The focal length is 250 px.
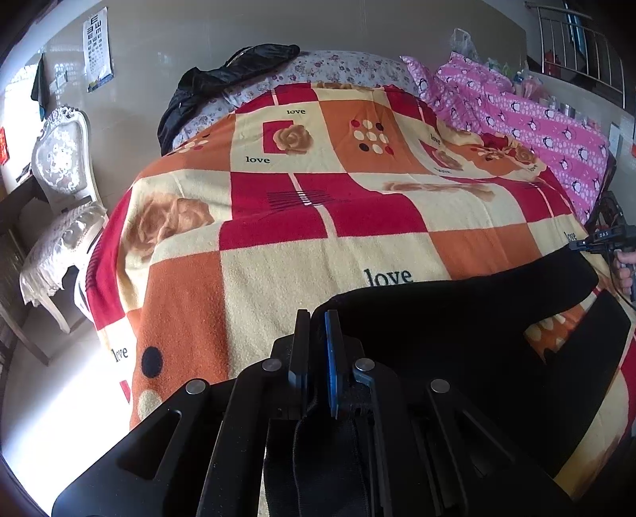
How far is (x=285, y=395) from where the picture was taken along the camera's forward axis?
0.069 m

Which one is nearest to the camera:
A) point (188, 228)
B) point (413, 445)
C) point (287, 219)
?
point (413, 445)

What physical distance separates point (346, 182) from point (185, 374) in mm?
455

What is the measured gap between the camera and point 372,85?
743 mm

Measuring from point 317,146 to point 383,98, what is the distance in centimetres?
37.5

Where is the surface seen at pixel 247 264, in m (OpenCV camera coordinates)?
(-0.075, 0.005, 0.265)

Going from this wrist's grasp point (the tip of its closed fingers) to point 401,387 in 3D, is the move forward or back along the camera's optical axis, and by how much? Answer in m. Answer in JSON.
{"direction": "back", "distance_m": 0.066}

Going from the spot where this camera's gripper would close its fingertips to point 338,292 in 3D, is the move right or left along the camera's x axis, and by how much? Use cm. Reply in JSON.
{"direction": "right", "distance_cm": 2.5}

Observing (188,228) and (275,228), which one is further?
(188,228)

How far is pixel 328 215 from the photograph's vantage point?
0.992 feet

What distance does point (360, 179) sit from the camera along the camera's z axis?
519mm

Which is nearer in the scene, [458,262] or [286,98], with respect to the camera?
[458,262]

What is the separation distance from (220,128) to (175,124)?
0.248 m

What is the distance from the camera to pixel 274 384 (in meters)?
0.072

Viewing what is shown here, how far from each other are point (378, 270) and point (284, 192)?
0.899ft

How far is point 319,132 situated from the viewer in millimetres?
622

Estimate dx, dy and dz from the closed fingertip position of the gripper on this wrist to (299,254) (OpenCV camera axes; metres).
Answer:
(-0.017, -0.041, 0.143)

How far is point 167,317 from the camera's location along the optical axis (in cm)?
22.7

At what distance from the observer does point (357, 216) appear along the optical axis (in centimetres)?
30.4

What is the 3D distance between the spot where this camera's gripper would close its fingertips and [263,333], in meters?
0.117

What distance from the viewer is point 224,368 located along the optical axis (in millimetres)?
203

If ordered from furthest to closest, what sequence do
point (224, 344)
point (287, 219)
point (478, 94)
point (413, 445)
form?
1. point (478, 94)
2. point (287, 219)
3. point (224, 344)
4. point (413, 445)

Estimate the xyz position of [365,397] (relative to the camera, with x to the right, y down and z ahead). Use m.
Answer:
(0.016, 0.043, 0.067)

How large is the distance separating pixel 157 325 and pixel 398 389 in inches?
9.97

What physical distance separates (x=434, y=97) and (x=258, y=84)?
0.723m

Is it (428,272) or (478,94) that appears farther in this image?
(478,94)

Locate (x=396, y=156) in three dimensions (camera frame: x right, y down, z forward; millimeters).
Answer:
(230, -292, 620)
